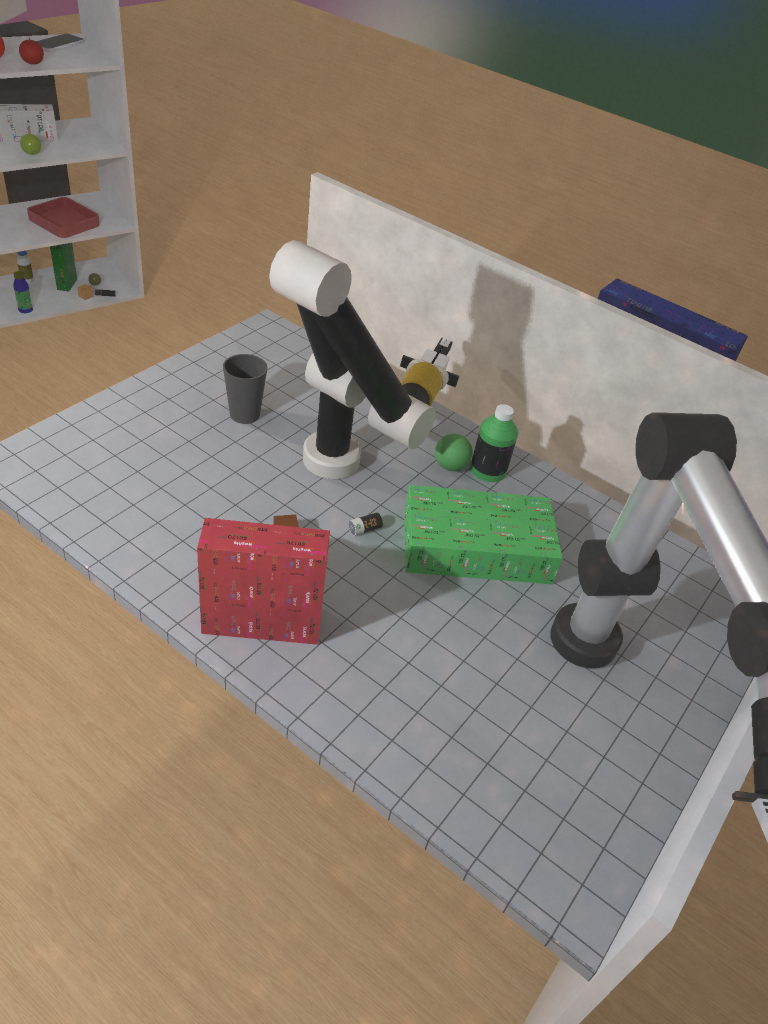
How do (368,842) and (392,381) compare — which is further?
(368,842)

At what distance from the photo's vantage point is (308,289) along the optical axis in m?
1.105

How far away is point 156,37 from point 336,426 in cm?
488.9

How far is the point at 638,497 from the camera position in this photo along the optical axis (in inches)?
39.84

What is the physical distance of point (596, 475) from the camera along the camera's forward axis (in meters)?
1.655

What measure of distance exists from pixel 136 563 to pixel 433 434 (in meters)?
0.603

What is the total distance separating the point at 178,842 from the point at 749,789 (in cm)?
124.5

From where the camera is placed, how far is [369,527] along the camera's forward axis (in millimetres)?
1340

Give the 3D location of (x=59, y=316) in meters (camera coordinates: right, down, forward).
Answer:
(-1.117, -0.673, 2.859)

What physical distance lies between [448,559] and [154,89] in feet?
13.873

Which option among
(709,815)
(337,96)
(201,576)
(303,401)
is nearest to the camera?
(709,815)

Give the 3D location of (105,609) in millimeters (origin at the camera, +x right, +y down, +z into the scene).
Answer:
(-671, 235, 2000)

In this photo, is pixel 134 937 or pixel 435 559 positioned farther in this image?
pixel 134 937

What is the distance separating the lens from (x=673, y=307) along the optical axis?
8.489 feet

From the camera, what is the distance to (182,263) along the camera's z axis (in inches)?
126.70

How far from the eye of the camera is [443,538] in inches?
50.29

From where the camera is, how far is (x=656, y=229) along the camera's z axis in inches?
157.36
